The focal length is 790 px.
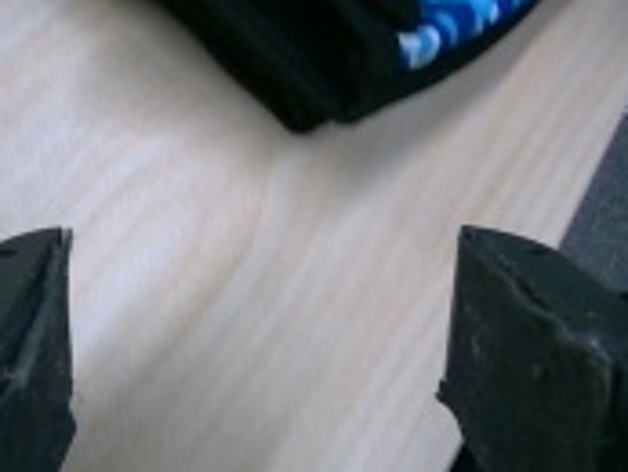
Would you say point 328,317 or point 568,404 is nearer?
point 568,404

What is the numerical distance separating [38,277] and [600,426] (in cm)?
5.8

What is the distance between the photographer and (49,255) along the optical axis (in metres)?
0.089

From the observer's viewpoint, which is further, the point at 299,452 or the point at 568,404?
the point at 299,452

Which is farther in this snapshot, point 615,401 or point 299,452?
point 299,452

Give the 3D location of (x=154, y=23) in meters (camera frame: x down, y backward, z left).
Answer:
(-0.044, -0.161, 0.033)

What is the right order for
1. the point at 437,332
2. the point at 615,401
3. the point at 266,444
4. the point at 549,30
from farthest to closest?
the point at 549,30, the point at 437,332, the point at 266,444, the point at 615,401

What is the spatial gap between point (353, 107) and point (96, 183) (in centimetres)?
5.2

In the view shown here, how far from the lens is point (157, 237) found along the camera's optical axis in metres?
0.139

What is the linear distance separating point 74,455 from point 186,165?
58 mm

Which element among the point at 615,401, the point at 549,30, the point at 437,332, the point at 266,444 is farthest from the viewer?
the point at 549,30

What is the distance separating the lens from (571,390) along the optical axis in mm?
78

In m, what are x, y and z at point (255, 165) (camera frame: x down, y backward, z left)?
(-0.014, -0.154, 0.012)

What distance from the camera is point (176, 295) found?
13.5cm

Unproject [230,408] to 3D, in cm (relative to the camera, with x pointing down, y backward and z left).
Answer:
(2.8, -12.9, 1.4)

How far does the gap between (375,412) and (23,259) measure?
7.4cm

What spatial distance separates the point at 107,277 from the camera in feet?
0.432

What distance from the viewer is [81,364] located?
12.3cm

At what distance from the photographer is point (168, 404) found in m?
0.126

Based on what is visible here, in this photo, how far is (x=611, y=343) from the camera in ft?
0.247

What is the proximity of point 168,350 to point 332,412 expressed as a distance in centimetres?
3.0

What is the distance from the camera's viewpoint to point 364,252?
15.3cm

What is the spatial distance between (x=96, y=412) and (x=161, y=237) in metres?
0.034
